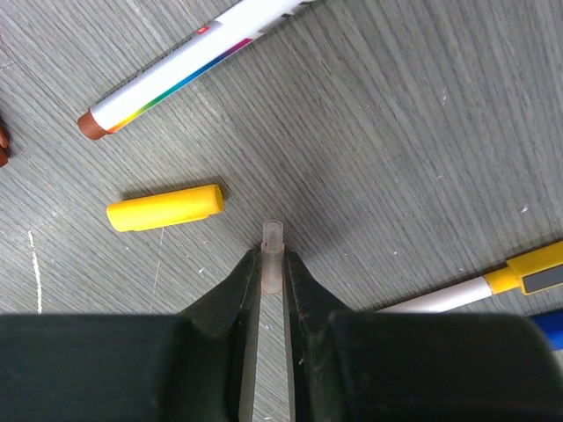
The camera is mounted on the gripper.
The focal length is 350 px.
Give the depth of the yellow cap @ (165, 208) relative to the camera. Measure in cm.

Depth: 13cm.

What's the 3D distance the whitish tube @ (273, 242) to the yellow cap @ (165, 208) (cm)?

Roughly 4cm.

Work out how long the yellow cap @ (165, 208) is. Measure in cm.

Around 4cm, longest side.

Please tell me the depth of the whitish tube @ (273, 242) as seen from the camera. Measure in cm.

Its depth is about 14cm.

